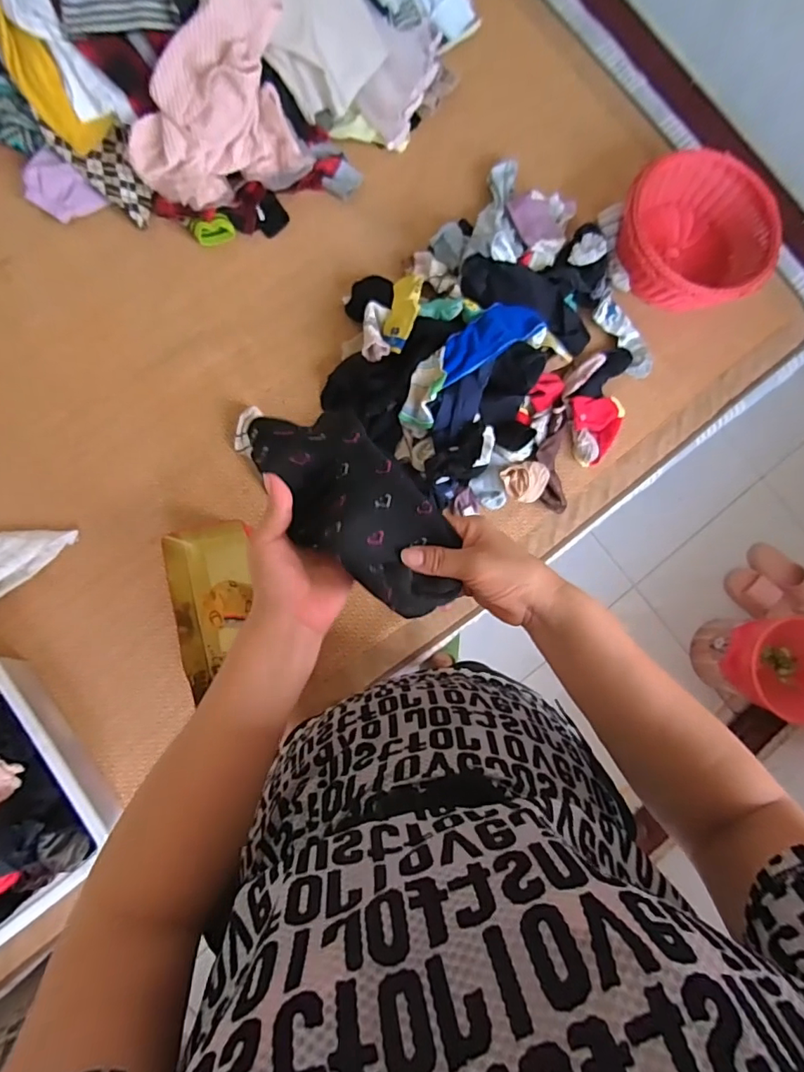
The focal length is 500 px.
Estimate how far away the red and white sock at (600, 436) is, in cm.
87.9
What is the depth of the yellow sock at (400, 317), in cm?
83.6
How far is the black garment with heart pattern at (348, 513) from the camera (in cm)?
39.8
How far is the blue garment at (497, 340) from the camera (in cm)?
79.6
